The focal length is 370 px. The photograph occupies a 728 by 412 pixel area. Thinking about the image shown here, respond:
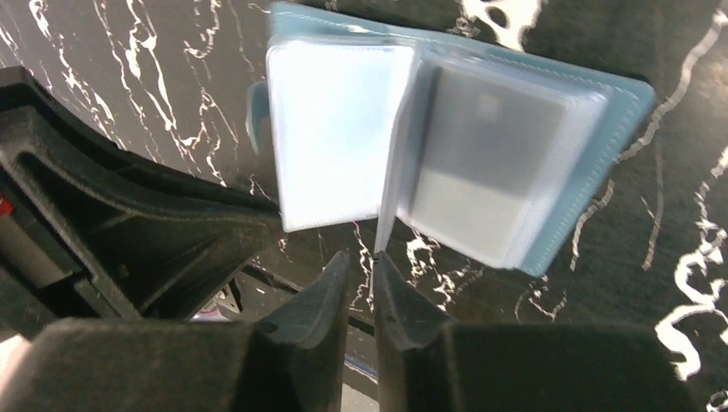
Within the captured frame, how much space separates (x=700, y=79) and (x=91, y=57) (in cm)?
37.8

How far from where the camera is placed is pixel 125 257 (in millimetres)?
143

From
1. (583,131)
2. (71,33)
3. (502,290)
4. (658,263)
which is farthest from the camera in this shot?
(71,33)

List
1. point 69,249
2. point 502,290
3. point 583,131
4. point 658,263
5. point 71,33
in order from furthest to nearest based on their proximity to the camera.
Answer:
point 71,33 > point 502,290 > point 658,263 > point 583,131 > point 69,249

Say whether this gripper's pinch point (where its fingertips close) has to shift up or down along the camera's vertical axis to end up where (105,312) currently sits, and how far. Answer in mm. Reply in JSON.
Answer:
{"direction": "down", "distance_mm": 19}

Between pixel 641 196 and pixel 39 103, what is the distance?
225 mm

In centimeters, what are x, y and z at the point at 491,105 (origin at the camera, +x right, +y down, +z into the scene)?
(5.1, -4.2, 14.8)

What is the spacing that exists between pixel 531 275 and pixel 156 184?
19.0cm

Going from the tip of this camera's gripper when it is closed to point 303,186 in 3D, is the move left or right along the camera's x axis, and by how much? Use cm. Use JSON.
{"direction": "left", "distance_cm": 2.8}

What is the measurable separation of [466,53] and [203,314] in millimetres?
509

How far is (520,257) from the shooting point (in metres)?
0.186

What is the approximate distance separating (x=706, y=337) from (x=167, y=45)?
339mm

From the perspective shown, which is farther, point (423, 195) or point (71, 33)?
point (71, 33)

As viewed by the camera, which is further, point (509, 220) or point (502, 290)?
point (502, 290)

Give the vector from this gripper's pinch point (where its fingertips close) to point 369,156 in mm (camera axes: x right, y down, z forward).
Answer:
(4, -46, 37)

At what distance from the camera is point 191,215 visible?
0.485 ft

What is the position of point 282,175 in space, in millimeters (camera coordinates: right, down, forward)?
(-39, -16, 175)

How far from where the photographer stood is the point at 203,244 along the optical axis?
0.166 metres

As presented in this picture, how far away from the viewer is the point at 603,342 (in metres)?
0.032

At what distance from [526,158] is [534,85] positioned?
1.19 inches

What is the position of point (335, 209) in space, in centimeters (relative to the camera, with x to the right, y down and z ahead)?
(-1.6, 0.0, 19.9)

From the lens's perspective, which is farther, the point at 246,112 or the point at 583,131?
the point at 246,112

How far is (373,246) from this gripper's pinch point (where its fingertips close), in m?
0.106

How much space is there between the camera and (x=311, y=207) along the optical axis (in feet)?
0.631

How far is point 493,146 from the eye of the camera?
0.157 metres

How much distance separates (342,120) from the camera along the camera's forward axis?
168mm

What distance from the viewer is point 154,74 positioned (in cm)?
26.4
